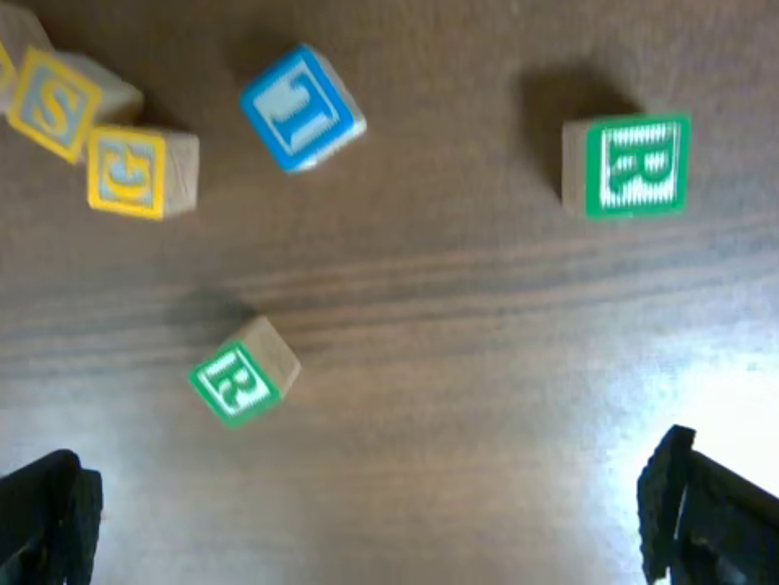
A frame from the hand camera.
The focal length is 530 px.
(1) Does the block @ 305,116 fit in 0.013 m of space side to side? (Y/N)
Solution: N.
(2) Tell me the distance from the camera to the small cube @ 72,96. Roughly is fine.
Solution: Around 0.19 m.
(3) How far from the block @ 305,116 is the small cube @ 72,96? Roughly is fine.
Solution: Around 0.09 m.
